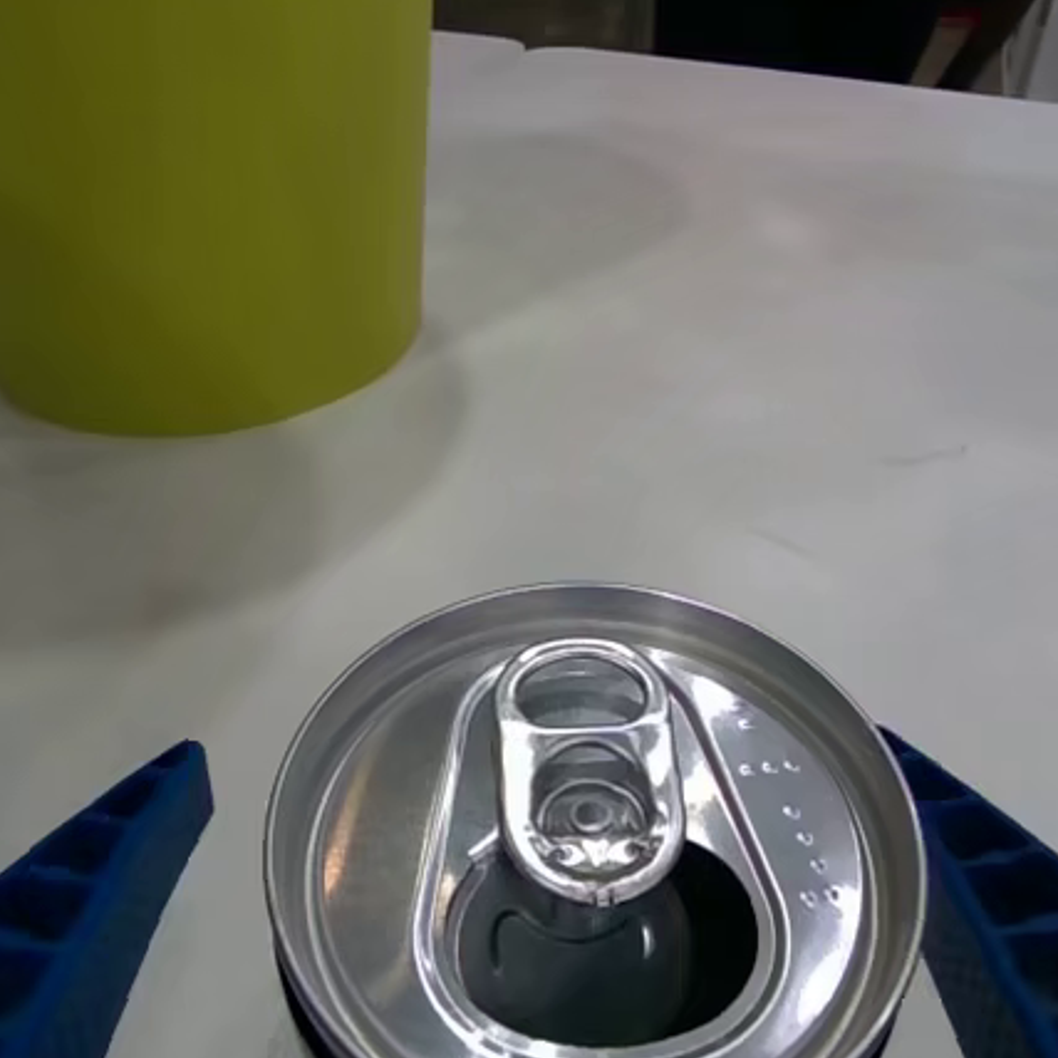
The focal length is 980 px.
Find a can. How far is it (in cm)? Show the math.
Location: (563, 925)
Edge pixels: (273, 930), (920, 930)
Size in the image = 920 - 273 = 647 px
Real size ~ 4.8 cm
Distance from the camera = focal length * real size / size in the image = 980 * 4.8 / 647 = 7.3 cm
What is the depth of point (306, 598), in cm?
24.7
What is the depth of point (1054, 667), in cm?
23.0
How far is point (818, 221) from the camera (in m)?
0.459
